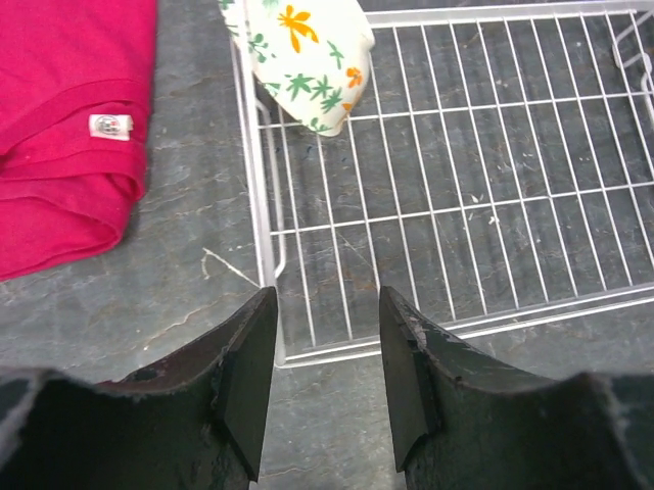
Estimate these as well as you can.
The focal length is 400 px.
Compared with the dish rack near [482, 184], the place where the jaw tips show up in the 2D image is lower.
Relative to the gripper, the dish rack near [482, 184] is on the right.
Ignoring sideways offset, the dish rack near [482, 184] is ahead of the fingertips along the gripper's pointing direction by 20 cm.
